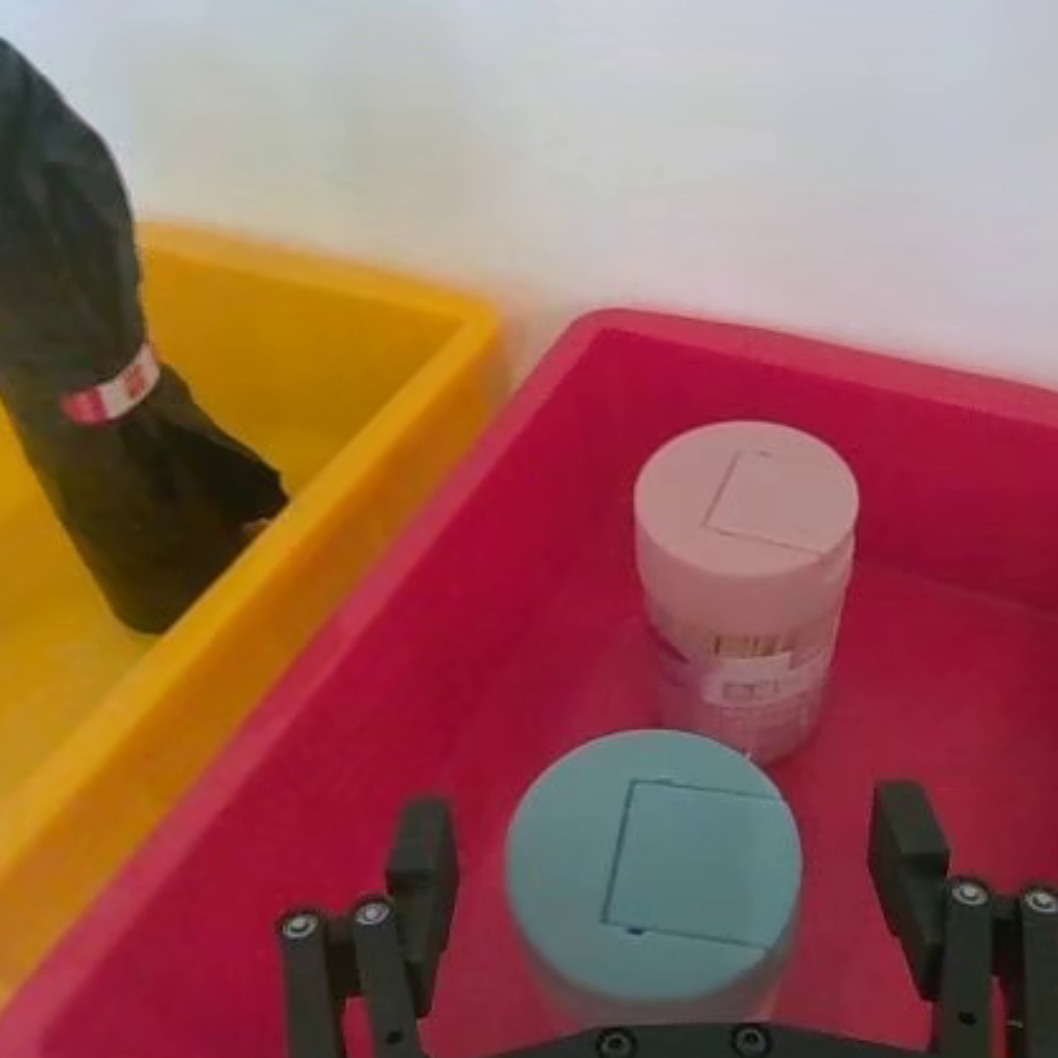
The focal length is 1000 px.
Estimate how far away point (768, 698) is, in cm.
23.8
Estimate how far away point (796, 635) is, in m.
0.221
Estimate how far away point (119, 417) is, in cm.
24.7
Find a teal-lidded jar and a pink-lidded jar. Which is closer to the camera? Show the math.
Teal-lidded jar: pixel (655, 874), depth ≈ 15.9 cm
Pink-lidded jar: pixel (746, 584), depth ≈ 20.6 cm
Depths: 15.9 < 20.6
Closer: teal-lidded jar
